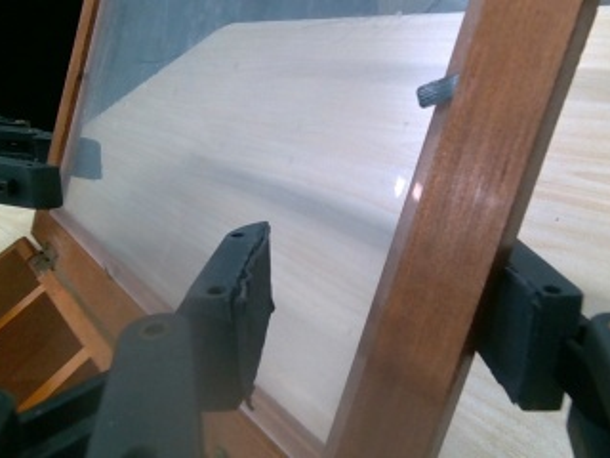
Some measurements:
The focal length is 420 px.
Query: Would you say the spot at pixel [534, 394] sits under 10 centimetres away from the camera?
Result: Yes
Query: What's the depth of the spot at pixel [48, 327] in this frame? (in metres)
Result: 0.21 metres
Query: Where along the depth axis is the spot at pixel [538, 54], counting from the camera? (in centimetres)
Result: 7 centimetres
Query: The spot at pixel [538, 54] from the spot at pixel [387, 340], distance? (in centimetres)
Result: 6 centimetres
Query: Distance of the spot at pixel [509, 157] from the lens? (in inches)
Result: 3 inches
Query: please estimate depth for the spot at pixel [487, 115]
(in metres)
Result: 0.07 metres
